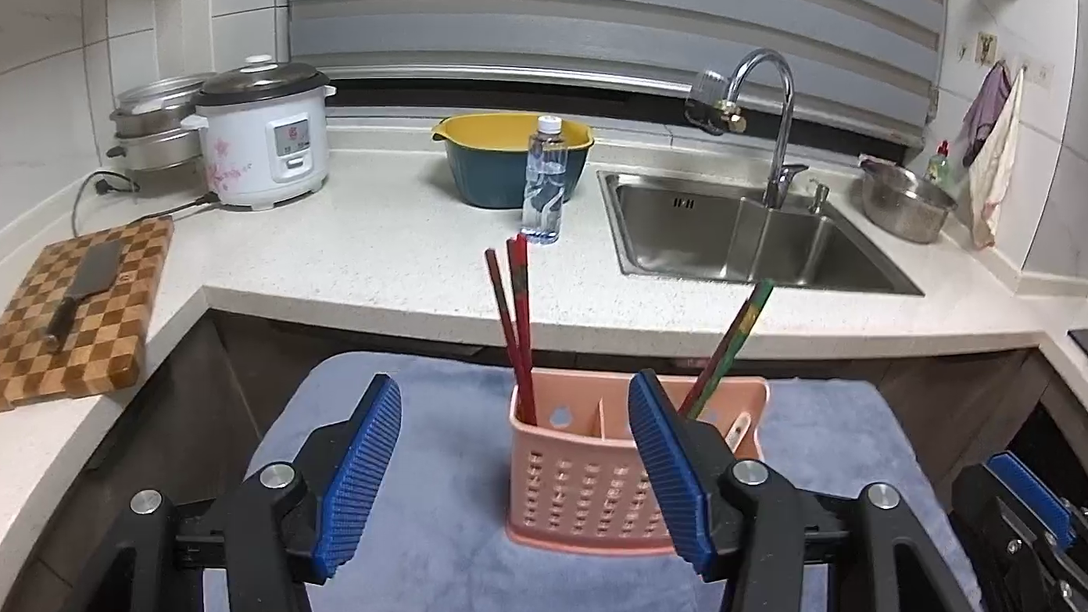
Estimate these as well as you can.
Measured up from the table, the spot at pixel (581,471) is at 4.2 inches.
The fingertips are 10.8 inches off the table.
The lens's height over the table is 14.4 inches.
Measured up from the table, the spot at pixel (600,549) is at 0.0 inches.
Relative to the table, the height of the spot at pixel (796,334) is 1.7 inches.
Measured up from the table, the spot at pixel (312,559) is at 11.5 inches.
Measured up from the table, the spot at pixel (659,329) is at 1.9 inches.
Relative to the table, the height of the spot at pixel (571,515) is 2.0 inches.
